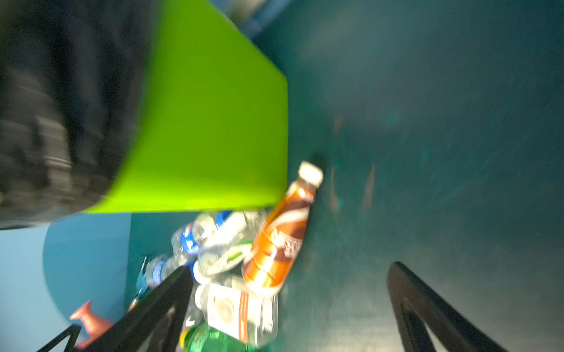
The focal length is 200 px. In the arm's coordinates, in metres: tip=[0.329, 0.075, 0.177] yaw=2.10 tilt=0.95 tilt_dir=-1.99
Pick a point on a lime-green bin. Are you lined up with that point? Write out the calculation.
Lime-green bin: at (208, 157)
Going straight down, the gripper lands at: (376, 242)
Gap right in the image ≈ -0.119 m
Gap up in the image ≈ 0.084 m
Image right, in the arm's axes = (cos(yaw), sin(yaw)) = (cos(2.10), sin(2.10)) = (-0.505, 0.863)
Image up, in the arm's axes = (-sin(yaw), cos(yaw)) = (-0.863, -0.505)
Move = gap right × image right + gap up × image up = -0.119 × (-0.505, 0.863) + 0.084 × (-0.863, -0.505) = (-0.012, -0.145) m
Goal = tip + move = (0.329, 0.075) + (-0.012, -0.145) = (0.317, -0.070) m
Length of the move = √((-0.012)² + (-0.145)²) = 0.145 m
Lined up (within 0.02 m)? 0.145 ≥ 0.02, so no
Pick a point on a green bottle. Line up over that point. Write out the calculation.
Green bottle: at (202, 339)
Going straight down, the gripper lands at: (376, 242)
Gap right in the image ≈ -0.250 m
Gap up in the image ≈ -0.140 m
Image right, in the arm's axes = (cos(yaw), sin(yaw)) = (cos(2.10), sin(2.10)) = (-0.505, 0.863)
Image up, in the arm's axes = (-sin(yaw), cos(yaw)) = (-0.863, -0.505)
Move = gap right × image right + gap up × image up = -0.250 × (-0.505, 0.863) + (-0.140) × (-0.863, -0.505) = (0.247, -0.145) m
Goal = tip + move = (0.329, 0.075) + (0.247, -0.145) = (0.576, -0.070) m
Length of the move = √(0.247² + (-0.145)²) = 0.286 m
Already lined up (within 0.02 m)? 0.286 ≥ 0.02, so no
